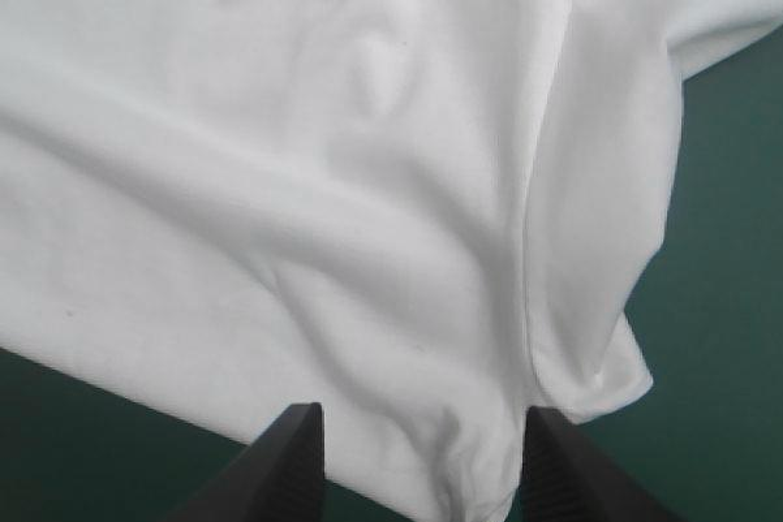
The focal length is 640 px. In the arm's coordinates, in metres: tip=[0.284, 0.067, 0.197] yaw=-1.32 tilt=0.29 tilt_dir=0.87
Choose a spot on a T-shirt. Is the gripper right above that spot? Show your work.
T-shirt: at (383, 211)
Going straight down, the gripper lands at: (471, 330)
Offset right in the picture ≈ -0.035 m
Offset up in the picture ≈ 0.042 m
Picture right, in the arm's axes = (cos(yaw), sin(yaw)) = (cos(-1.32), sin(-1.32)) = (0.248, -0.969)
Picture up, in the arm's axes = (-sin(yaw), cos(yaw)) = (0.969, 0.248)
Move = offset right × picture right + offset up × picture up = -0.035 × (0.248, -0.969) + 0.042 × (0.969, 0.248) = (0.032, 0.044) m
Target = tip + move = (0.284, 0.067) + (0.032, 0.044) = (0.316, 0.111) m
Length of the move = √(0.032² + 0.044²) = 0.054 m
Lined up (within 0.02 m)? 0.054 ≥ 0.02, so no
